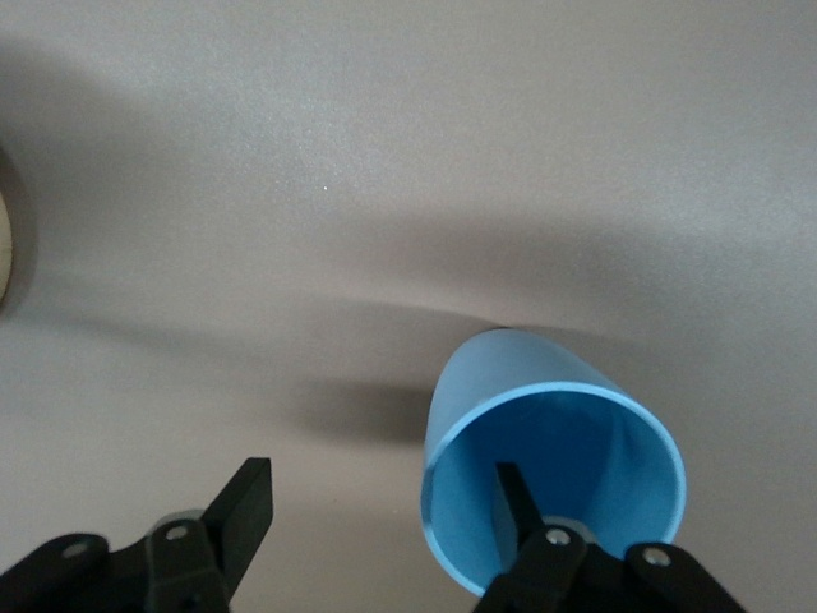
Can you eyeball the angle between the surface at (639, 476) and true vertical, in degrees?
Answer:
3
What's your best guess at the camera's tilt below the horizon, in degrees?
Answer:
77
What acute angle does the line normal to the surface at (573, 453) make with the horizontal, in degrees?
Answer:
1
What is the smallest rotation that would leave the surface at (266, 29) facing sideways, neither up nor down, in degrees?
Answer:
90
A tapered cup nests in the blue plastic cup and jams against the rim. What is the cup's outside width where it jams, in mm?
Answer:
72
